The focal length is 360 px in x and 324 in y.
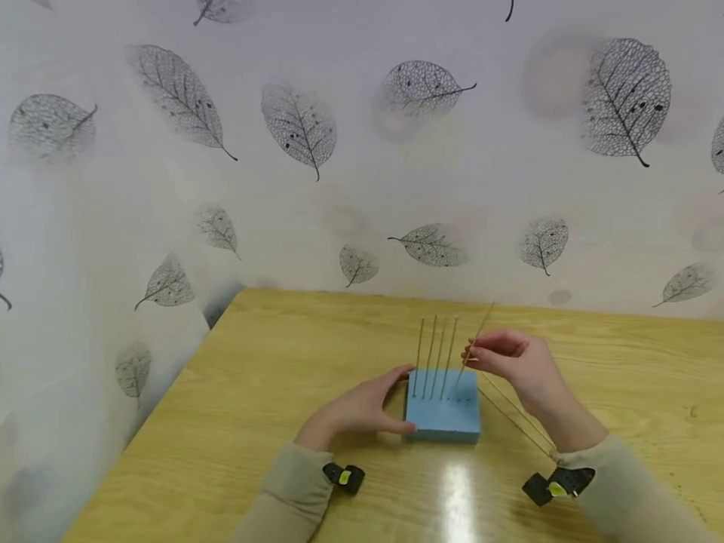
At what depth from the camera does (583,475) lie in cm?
32.7

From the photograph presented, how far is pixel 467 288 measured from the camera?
664mm

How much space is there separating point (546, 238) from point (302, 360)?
1.519 ft

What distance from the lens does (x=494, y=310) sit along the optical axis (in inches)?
26.33

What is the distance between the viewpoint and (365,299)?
28.38 inches

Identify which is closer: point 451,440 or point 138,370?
point 451,440

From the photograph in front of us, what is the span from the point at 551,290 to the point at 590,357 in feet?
0.468

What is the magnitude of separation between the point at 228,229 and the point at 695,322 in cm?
87.4

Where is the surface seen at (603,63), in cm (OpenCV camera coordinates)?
(27.4, -26.3, 37.6)

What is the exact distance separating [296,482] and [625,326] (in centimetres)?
60.0

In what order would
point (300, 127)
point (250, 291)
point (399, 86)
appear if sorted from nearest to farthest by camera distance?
point (399, 86), point (300, 127), point (250, 291)

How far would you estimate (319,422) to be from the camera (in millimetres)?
442

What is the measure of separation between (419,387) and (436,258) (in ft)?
0.817

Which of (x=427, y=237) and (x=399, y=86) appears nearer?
(x=399, y=86)

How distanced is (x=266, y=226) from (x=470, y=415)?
1.579 ft

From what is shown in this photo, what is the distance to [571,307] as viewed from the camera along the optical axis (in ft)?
2.109

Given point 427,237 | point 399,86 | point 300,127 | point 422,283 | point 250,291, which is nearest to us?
point 399,86

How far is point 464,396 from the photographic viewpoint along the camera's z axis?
490mm

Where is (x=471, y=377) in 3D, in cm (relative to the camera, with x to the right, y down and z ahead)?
(15.7, 17.0, 49.7)

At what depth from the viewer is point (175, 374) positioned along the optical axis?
0.625 meters

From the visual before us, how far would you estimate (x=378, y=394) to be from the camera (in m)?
0.483

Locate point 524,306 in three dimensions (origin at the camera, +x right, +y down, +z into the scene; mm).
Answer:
(317, 77, 663)

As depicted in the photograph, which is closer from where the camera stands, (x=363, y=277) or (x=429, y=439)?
(x=429, y=439)
